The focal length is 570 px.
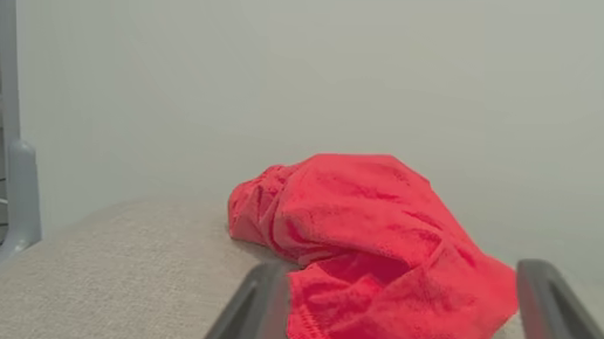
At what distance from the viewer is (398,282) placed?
30.4cm

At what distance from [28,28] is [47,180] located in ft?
0.727

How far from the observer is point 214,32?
805 millimetres

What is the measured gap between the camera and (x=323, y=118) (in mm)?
795

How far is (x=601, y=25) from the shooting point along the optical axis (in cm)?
65.9

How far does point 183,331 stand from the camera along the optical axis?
0.336 meters

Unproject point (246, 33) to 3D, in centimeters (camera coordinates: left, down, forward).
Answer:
(6.7, -17.4, 79.2)

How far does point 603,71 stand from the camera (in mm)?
671

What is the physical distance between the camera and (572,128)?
0.699 meters

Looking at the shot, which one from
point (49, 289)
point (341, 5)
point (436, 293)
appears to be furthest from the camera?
point (341, 5)

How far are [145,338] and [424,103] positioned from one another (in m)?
0.518

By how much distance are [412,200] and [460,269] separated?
61mm

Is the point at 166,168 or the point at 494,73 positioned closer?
the point at 494,73

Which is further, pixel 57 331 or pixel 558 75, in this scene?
pixel 558 75

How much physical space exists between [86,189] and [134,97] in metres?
0.175

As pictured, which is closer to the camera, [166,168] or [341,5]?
[341,5]

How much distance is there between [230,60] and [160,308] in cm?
50.4

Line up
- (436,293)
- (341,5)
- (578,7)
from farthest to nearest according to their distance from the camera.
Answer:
1. (341,5)
2. (578,7)
3. (436,293)

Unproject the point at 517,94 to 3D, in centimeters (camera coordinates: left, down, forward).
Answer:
(-27.4, -9.8, 71.0)

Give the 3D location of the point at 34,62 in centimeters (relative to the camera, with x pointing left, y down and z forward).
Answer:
(36.4, -14.5, 89.5)

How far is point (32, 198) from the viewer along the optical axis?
3.177 feet

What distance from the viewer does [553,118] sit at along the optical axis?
0.704m

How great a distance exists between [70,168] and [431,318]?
2.493 feet
